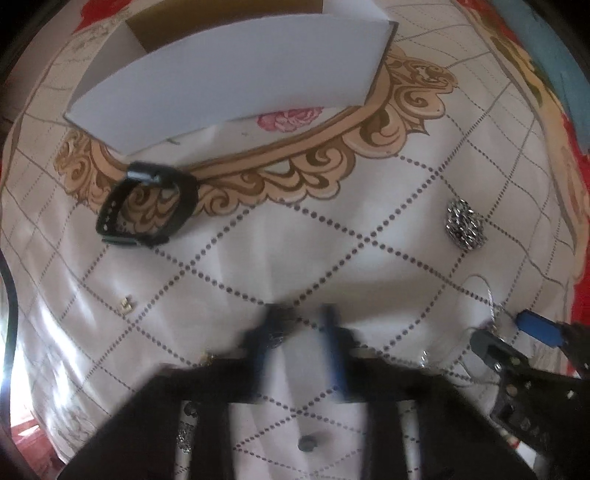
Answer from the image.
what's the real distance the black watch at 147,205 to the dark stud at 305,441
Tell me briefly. Around 0.189 metres.
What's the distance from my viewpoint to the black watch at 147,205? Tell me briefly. Estimated at 0.121 metres.
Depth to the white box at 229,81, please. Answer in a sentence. Its depth is about 0.083 metres.
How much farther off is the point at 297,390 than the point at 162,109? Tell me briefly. Roughly 0.032 metres farther from the camera.
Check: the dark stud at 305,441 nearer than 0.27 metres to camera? yes
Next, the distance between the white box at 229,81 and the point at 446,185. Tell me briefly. roughly 0.141 metres
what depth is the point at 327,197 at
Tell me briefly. Maybe 0.119 metres.
